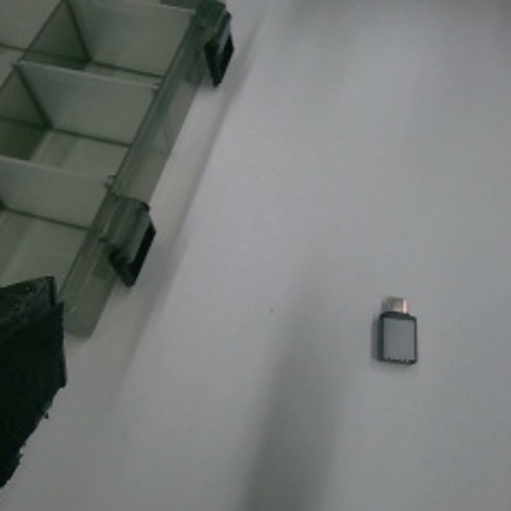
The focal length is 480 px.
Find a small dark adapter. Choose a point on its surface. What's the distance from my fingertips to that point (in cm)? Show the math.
Where the fingertips would meet: pixel (292, 295), depth ≈ 11.4 cm
Small dark adapter: pixel (395, 323), depth ≈ 18.8 cm
Forward = object depth - fingertip depth = 18.8 - 11.4 = 7.4 cm
Right of the fingertips ≈ 4.7 cm
Down from the fingertips ≈ 1.6 cm
Straight-line distance = sqrt(forward^2 + right^2 + down^2) = sqrt(7.4^2 + 4.7^2 + 1.6^2) = 8.9 cm
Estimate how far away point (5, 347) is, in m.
0.067
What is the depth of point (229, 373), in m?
0.186
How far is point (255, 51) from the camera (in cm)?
26.2
